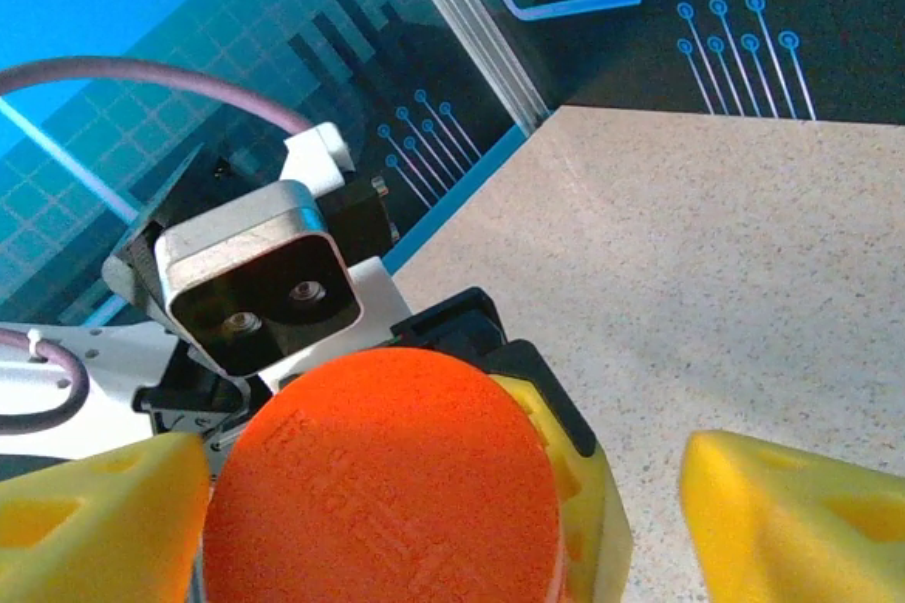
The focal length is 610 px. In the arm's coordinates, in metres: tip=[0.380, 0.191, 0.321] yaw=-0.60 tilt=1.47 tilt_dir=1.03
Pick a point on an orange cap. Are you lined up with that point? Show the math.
Orange cap: at (392, 480)
Going straight down, the gripper lands at: (442, 462)
Offset right in the picture ≈ -0.002 m
Offset up in the picture ≈ -0.008 m
Picture right, in the arm's axes = (cos(yaw), sin(yaw)) = (cos(-0.60), sin(-0.60)) = (0.825, -0.565)
Picture up, in the arm's axes = (-sin(yaw), cos(yaw)) = (0.565, 0.825)
Move = offset right × picture right + offset up × picture up = -0.002 × (0.825, -0.565) + (-0.008) × (0.565, 0.825) = (-0.006, -0.005) m
Goal = tip + move = (0.380, 0.191) + (-0.006, -0.005) = (0.374, 0.186) m
Distance to move = √((-0.006)² + (-0.005)²) = 0.008 m
Lined up (within 0.02 m)? 0.008 < 0.02, so yes
